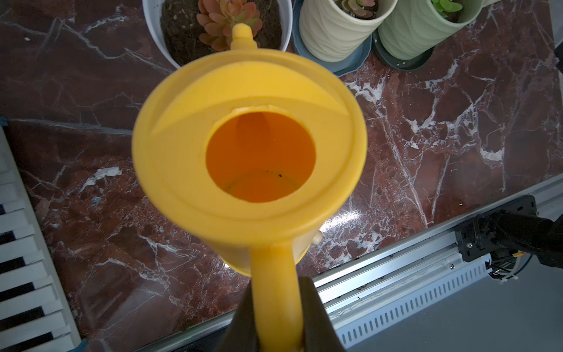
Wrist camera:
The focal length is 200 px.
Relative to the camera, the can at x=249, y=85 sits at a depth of 8 centimeters.
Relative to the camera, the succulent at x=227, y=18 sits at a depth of 19 centimeters.
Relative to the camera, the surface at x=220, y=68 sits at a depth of 8 centimeters.
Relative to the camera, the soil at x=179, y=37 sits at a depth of 19 centimeters.
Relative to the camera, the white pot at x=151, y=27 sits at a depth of 17 centimeters.
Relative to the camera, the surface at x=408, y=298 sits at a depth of 37 centimeters.
